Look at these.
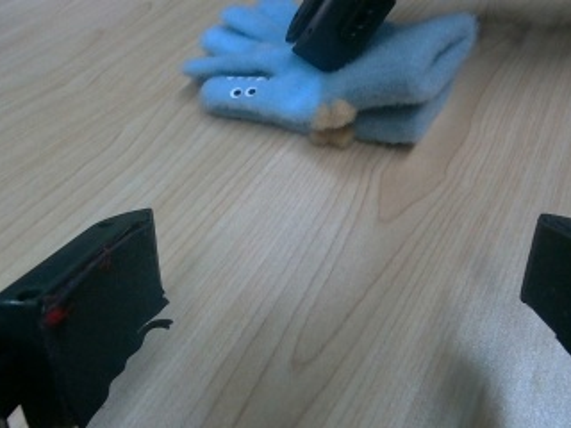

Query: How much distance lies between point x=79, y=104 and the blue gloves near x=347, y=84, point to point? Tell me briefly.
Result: Roughly 0.143 metres.
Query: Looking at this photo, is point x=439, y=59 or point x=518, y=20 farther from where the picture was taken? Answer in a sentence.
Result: The farther one is point x=518, y=20.
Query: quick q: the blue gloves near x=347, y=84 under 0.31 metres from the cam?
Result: yes
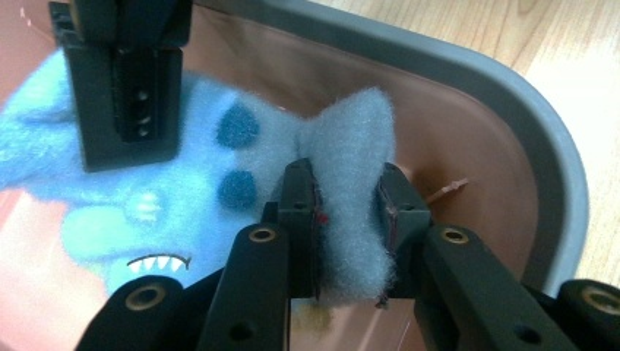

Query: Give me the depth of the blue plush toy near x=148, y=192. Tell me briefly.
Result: Around 0.086 metres.
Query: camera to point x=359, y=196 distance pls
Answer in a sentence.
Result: It's 0.087 metres away.
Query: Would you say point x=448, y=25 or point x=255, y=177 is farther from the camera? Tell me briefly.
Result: Point x=448, y=25.
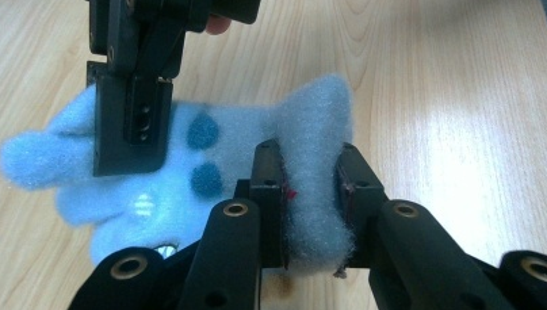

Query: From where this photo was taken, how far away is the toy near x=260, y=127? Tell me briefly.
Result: Roughly 0.112 metres from the viewpoint.
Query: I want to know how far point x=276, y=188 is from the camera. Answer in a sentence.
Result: The camera is 0.073 metres from point x=276, y=188.
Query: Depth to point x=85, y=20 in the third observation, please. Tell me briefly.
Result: Estimated at 0.323 metres.
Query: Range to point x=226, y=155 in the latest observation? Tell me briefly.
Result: Close to 0.105 metres.
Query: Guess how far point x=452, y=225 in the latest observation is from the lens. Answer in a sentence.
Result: I'd say 0.158 metres.
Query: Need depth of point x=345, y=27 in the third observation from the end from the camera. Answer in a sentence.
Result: It's roughly 0.150 metres from the lens.
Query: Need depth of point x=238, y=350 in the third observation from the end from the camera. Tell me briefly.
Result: Approximately 0.116 metres.
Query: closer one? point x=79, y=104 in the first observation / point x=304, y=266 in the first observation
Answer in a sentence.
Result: The closer one is point x=304, y=266 in the first observation.
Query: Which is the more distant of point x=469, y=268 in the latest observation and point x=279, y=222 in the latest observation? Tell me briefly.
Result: Farther: point x=279, y=222 in the latest observation
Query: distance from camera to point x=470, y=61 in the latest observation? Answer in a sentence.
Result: It's 0.197 metres away.
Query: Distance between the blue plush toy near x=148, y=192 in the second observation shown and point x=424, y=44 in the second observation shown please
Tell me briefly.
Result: Approximately 0.082 metres.
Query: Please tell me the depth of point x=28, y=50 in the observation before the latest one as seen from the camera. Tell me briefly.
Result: 0.184 metres from the camera.
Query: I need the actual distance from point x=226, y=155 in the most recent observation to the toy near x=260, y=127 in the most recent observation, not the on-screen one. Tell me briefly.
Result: About 0.017 metres, straight-line.
